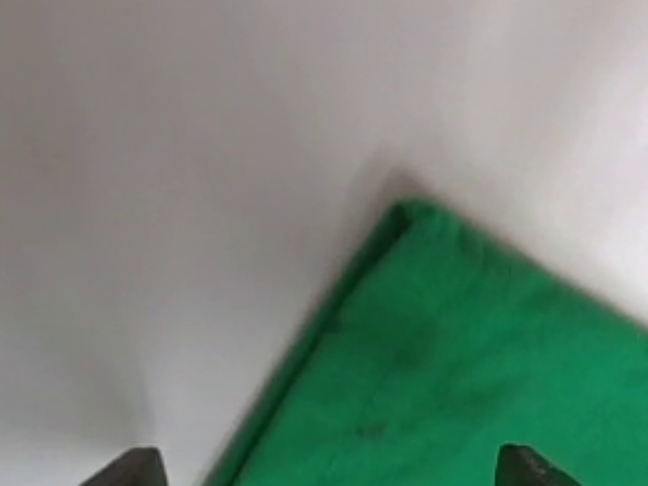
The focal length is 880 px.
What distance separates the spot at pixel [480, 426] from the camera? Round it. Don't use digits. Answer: seventeen centimetres
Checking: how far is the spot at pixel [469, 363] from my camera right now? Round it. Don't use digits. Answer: seventeen centimetres
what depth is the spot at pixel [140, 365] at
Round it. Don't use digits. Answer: fifteen centimetres
